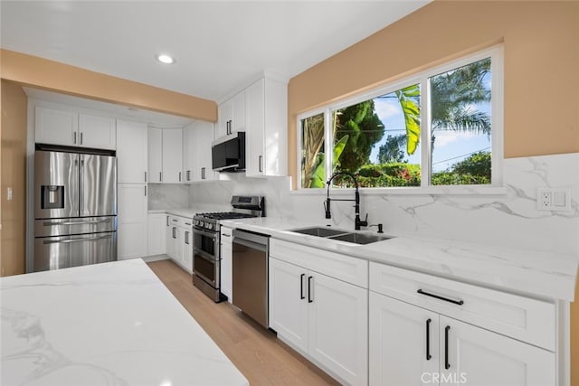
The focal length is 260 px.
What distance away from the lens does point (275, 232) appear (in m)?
2.11

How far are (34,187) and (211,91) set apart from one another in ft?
8.13

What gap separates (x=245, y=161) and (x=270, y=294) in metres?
1.61

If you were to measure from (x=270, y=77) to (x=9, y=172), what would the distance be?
2857 mm

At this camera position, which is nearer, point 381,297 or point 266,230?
point 381,297

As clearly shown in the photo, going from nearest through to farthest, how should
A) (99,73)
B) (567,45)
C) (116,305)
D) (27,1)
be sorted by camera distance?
1. (116,305)
2. (567,45)
3. (27,1)
4. (99,73)

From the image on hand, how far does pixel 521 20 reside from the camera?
4.66 feet

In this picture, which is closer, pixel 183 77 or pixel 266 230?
pixel 266 230

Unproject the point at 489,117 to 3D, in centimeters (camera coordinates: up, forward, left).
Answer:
(46, 161, -124)

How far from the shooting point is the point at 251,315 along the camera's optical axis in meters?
2.41

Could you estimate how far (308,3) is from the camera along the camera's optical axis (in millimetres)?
1786

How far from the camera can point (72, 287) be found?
2.94 ft

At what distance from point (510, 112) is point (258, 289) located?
7.16 ft

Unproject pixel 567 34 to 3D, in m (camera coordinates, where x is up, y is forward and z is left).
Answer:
(0.78, 1.29, -1.37)

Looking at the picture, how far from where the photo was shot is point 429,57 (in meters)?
1.79

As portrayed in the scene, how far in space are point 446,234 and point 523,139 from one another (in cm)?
67

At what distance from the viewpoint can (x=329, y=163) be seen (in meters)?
2.66

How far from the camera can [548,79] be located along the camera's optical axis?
134 centimetres

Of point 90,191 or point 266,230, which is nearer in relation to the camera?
point 266,230

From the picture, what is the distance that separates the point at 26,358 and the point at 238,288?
216cm

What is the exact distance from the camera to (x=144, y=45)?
2.28m

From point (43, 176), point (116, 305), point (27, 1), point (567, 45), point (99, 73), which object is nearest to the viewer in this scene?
point (116, 305)

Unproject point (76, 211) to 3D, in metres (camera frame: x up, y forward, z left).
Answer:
(-0.24, 3.48, 2.84)
